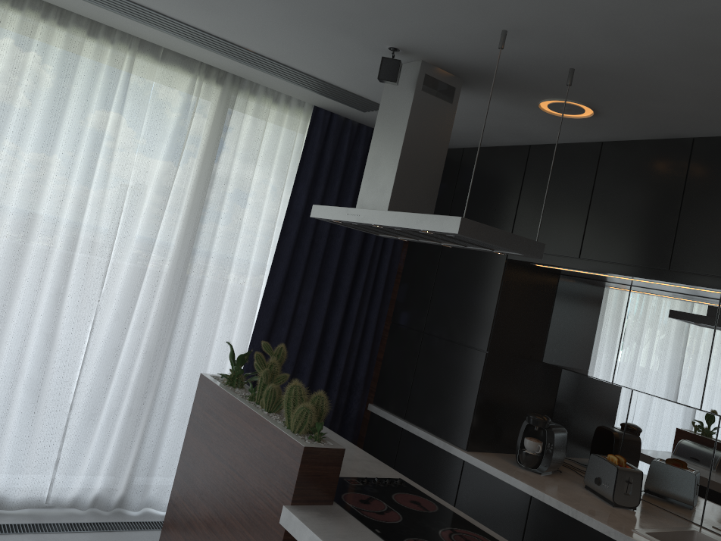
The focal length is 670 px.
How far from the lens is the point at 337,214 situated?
9.70 feet

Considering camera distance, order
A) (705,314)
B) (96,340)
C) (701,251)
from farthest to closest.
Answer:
(96,340)
(705,314)
(701,251)

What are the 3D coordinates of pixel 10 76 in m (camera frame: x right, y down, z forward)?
(-1.72, -0.95, 3.24)

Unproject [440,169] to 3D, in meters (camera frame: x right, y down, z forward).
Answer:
(0.36, -0.45, 2.95)

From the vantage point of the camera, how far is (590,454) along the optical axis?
3.96 m

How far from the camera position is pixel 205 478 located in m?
2.98

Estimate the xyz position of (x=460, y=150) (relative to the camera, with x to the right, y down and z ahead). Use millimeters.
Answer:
(661, -790, 4349)

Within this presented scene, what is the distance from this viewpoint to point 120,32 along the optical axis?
3.50m

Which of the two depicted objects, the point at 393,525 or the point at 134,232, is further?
the point at 134,232

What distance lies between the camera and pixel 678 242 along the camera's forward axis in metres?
3.01

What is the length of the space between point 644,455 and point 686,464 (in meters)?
0.23

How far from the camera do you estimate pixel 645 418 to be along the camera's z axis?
372cm

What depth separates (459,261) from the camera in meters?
4.17

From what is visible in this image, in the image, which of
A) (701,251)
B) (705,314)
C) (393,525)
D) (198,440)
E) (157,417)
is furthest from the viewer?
(157,417)

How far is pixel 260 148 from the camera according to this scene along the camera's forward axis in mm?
4009

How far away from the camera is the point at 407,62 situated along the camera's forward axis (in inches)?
115

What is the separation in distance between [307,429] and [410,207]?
1.02 m

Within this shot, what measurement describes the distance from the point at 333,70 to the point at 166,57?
1052mm

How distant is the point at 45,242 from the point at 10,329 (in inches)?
18.5

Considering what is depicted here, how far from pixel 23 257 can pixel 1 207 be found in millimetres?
270

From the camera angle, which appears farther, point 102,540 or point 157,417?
point 157,417

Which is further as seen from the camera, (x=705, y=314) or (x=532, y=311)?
(x=532, y=311)

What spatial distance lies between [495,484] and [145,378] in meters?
2.01
